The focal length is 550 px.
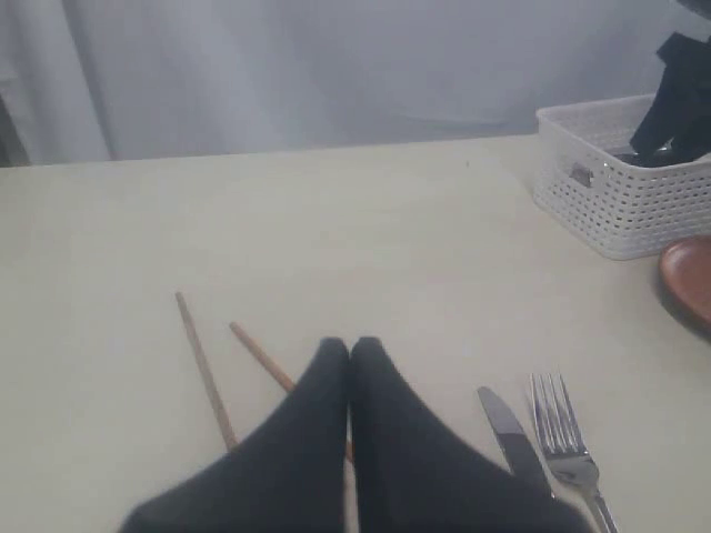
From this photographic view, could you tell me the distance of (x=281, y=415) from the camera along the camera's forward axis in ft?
0.269

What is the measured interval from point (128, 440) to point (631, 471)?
285 millimetres

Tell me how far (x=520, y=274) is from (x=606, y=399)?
0.133m

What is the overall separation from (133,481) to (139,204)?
0.324 metres

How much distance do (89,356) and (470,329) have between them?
0.880ft

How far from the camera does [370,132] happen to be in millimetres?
854

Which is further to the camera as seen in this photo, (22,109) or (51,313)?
(22,109)

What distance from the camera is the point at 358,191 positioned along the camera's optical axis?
1.920 feet

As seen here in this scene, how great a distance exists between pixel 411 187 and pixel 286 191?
136mm

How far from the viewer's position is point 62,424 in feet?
1.088

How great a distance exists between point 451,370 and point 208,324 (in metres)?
0.180

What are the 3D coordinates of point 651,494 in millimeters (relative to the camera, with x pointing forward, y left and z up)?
(291, -157, -133)

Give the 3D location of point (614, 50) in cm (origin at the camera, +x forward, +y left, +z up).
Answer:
(81.6, -38.6, 28.3)

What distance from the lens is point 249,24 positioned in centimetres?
74.4

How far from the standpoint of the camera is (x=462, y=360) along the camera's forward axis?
0.375 metres

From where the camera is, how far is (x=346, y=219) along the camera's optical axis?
536mm

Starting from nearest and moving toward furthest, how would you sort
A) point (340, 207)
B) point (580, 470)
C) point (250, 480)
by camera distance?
1. point (250, 480)
2. point (580, 470)
3. point (340, 207)

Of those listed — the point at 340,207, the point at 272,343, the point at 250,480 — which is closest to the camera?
the point at 250,480

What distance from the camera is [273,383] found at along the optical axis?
1.172 ft

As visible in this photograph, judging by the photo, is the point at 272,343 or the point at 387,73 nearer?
the point at 272,343

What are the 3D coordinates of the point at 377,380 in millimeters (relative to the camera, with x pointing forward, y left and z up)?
(95, -4, -24)

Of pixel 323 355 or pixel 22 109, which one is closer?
pixel 323 355

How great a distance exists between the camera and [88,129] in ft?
2.675
